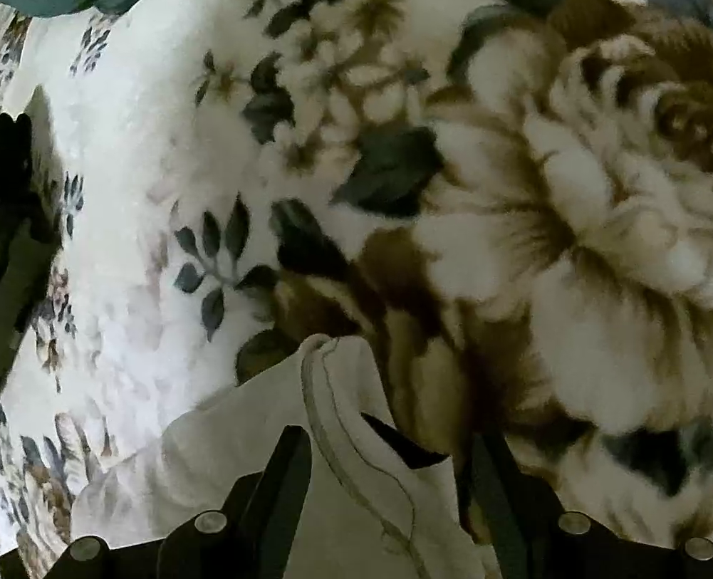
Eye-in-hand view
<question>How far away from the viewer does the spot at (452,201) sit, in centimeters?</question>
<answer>~18.0 centimeters</answer>
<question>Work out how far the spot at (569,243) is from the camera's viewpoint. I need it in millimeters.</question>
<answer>~157 millimeters</answer>
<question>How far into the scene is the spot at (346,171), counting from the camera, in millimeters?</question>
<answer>~205 millimeters</answer>
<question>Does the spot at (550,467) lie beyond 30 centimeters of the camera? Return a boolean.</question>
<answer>false</answer>
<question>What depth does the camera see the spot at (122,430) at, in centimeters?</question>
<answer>~29.3 centimeters</answer>
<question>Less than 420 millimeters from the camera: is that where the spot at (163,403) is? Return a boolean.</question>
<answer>true</answer>
